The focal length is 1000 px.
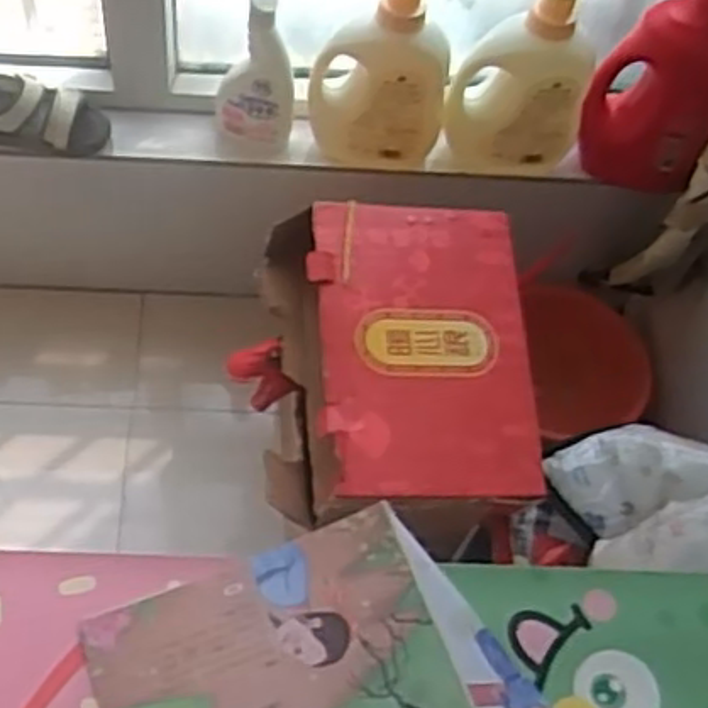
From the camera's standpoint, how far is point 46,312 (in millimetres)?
1611

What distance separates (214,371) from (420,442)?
1.746ft

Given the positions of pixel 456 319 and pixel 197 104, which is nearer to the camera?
pixel 456 319

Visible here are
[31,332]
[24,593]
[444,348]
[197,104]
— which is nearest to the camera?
[24,593]

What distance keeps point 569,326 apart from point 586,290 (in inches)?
2.77

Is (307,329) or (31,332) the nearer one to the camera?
(307,329)

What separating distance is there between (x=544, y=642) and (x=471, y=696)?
6.1cm

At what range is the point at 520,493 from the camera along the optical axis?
1121 millimetres

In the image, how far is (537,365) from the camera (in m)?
1.64

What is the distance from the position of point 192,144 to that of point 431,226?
374 millimetres

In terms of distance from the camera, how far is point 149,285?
5.465 feet

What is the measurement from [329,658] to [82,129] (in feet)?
3.34

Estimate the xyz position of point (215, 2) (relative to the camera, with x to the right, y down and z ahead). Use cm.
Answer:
(-18.2, -46.5, 130.3)

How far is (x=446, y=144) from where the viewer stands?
138.4cm

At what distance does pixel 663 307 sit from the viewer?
1530mm

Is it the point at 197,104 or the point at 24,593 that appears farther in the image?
the point at 197,104

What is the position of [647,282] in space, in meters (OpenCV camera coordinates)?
(0.448, -0.111, 1.567)

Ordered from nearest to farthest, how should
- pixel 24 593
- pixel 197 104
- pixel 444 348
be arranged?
pixel 24 593, pixel 444 348, pixel 197 104

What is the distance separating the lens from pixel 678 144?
1.38 meters

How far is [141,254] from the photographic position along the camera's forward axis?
1654 mm

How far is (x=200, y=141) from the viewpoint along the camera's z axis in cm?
137.8

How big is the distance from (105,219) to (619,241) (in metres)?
0.83

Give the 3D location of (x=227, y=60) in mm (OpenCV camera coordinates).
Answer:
(-174, -407, 1365)
